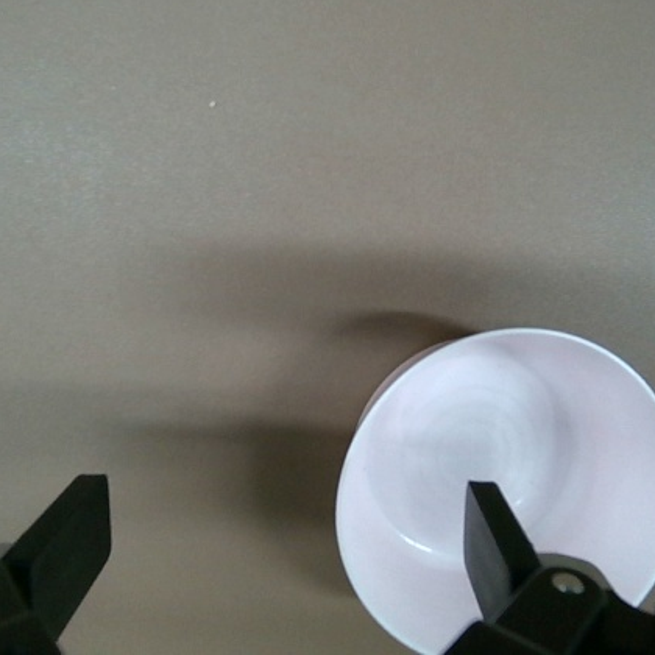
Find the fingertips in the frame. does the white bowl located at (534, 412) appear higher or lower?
higher
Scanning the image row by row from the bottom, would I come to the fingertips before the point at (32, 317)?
yes
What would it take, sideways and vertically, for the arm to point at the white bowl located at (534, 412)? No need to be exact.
right 4 inches / up 0 inches
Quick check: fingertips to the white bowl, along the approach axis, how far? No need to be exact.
3 inches
